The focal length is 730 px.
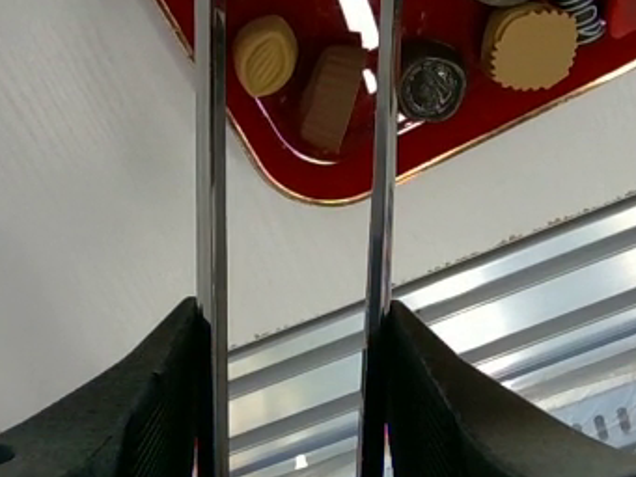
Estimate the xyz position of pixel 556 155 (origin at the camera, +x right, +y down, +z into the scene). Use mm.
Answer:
(91, -32, 279)

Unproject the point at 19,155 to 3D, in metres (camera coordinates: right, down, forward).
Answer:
(-0.108, -0.030, 0.262)

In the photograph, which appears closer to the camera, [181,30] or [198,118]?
[181,30]

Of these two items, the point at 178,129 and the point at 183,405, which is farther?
the point at 178,129

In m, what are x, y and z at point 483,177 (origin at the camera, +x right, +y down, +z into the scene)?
(0.063, -0.023, 0.281)

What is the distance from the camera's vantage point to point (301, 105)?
9.78 inches

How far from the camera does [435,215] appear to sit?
28.7cm

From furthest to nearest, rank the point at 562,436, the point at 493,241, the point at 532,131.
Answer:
the point at 493,241 → the point at 532,131 → the point at 562,436

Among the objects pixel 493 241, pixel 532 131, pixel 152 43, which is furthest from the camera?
pixel 493 241

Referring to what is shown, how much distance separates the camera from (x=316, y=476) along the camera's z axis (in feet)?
1.14

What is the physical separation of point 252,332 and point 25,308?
0.303 feet

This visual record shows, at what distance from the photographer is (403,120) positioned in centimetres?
25.5

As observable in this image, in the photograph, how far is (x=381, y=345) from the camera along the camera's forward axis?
138 millimetres

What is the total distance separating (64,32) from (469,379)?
196mm

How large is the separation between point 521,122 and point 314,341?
0.414 ft

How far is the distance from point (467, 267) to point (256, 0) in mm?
135

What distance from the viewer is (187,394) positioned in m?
0.11

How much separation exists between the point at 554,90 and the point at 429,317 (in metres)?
0.11

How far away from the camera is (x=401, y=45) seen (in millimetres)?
250

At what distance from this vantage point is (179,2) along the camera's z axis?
0.747ft

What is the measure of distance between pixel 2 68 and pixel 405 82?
0.449 ft

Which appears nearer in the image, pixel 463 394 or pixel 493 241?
pixel 463 394

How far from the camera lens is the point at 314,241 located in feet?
0.95
